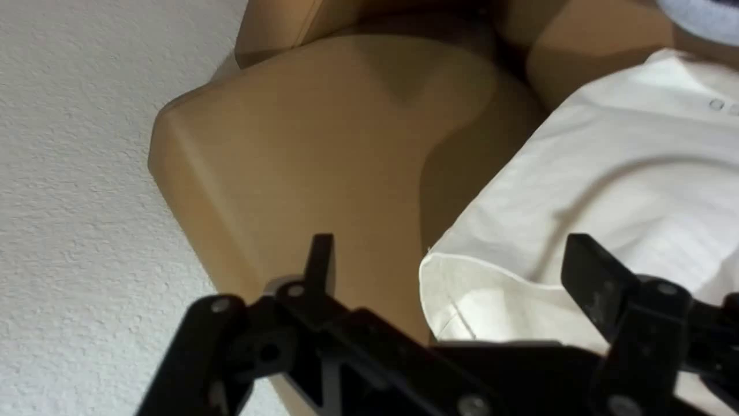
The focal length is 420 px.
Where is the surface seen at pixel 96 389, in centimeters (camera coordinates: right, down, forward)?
(-26.3, 17.2, 40.4)

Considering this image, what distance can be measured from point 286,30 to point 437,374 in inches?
18.36

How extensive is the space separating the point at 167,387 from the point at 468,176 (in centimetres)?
41.8

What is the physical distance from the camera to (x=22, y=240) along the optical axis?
433mm

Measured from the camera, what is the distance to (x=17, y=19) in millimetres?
536

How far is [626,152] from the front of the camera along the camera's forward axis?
1.121 ft

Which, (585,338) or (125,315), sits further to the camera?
(125,315)

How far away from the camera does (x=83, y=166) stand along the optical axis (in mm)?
491

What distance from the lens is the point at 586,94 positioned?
437 mm

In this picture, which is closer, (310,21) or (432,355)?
(432,355)

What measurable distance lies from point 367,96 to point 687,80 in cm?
30.9

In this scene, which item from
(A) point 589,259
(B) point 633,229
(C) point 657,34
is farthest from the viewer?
(C) point 657,34

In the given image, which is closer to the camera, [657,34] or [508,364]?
[508,364]

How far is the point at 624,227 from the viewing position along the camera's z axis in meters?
0.299

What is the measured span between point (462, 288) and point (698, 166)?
0.663 ft

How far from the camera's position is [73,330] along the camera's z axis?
41.7 centimetres

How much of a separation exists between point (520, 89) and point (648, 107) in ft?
0.744

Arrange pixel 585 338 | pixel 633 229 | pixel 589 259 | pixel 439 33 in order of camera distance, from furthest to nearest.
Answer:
pixel 439 33
pixel 585 338
pixel 633 229
pixel 589 259

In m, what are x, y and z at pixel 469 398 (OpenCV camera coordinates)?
(0.016, 0.031, 0.070)

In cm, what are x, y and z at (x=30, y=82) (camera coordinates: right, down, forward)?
(-40.9, -15.1, 50.7)

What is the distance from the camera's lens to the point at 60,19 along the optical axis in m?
0.564

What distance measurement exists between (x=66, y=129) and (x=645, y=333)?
0.599 m

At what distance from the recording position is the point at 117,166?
50.8 cm
